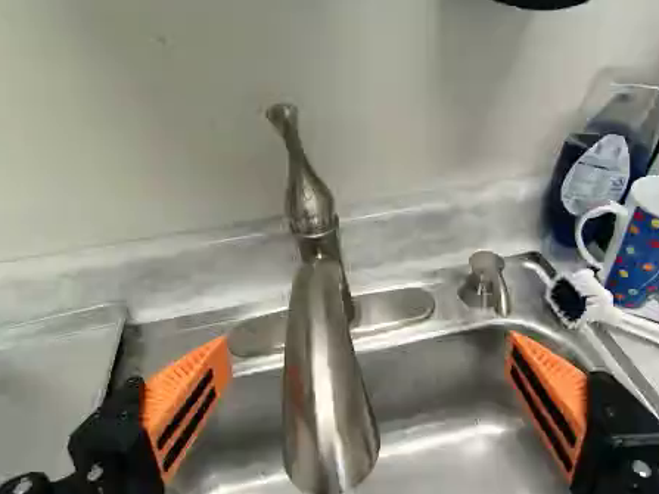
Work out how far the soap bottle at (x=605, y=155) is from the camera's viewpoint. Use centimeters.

38.5 centimeters from the camera.

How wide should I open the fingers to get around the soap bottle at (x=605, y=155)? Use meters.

It's about 0.092 meters across.

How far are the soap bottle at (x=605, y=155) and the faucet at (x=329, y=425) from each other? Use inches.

Roughly 16.0 inches in a straight line.

